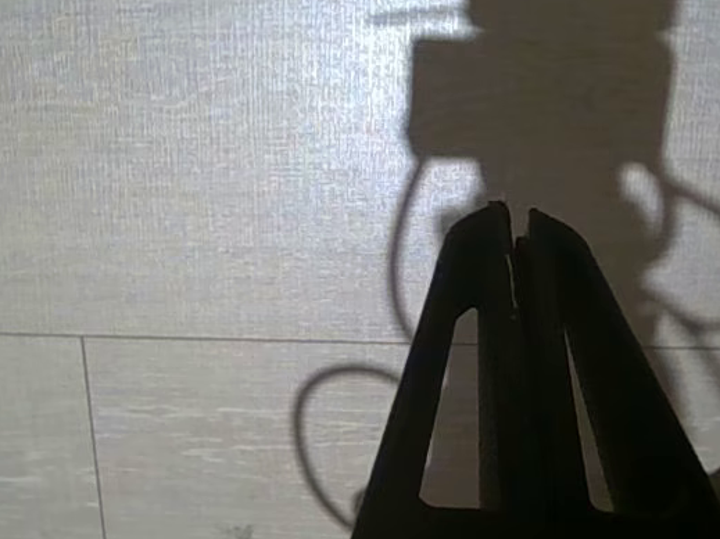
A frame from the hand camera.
(1) Range to the spot at pixel [101, 471]?
[1] 15 cm
[2] 55 cm
[3] 36 cm
[4] 23 cm
Solution: 2
(2) Tell me the distance between the spot at pixel [244, 60] and the spot at pixel [208, 186].
[1] 53 cm
[2] 27 cm
[3] 7 cm
[4] 14 cm
Solution: 3
(3) What is the depth value of the spot at pixel [355, 477]?
[1] 27 cm
[2] 53 cm
[3] 38 cm
[4] 75 cm
Solution: 2
